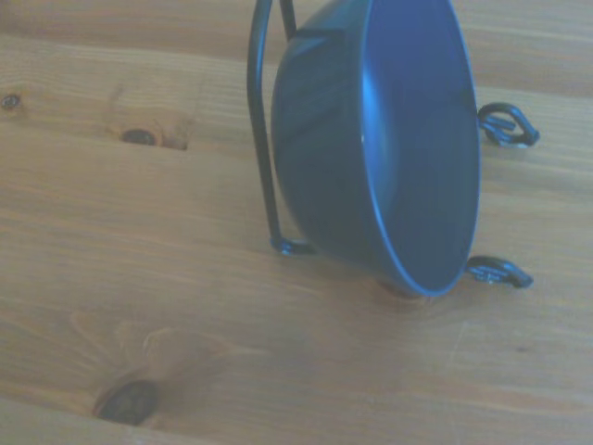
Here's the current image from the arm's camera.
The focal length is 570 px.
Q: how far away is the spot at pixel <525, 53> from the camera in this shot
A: 31.1 centimetres
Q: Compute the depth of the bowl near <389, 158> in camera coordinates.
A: 29.1 centimetres
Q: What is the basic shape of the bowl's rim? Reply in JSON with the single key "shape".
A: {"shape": "round"}
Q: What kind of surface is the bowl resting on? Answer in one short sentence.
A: It is resting on a wooden surface with visible grain and dark knots.
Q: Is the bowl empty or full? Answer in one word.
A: Empty
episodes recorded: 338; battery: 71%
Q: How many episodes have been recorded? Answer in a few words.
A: 338 episodes
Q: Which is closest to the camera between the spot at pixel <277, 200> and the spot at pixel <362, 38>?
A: The spot at pixel <362, 38>
